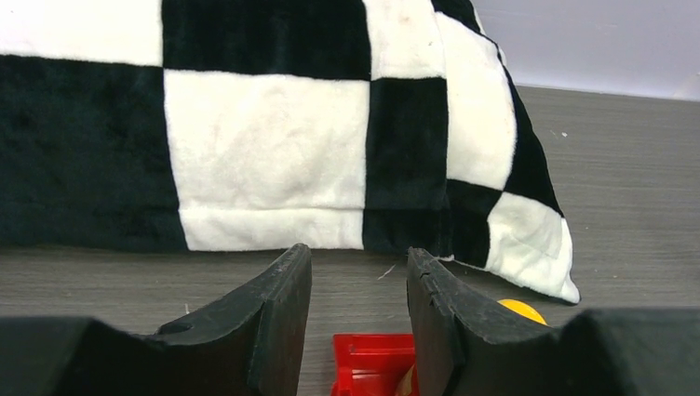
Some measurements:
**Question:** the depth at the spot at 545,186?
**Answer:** 35 cm

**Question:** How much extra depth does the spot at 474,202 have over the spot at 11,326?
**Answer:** 30 cm

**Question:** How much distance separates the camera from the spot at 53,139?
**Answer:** 28 cm

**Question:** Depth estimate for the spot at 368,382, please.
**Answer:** 33 cm

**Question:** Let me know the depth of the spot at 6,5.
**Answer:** 27 cm

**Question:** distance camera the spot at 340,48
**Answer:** 30 cm

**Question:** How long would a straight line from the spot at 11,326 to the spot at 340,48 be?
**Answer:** 30 cm

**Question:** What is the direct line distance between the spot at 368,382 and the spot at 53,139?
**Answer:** 30 cm

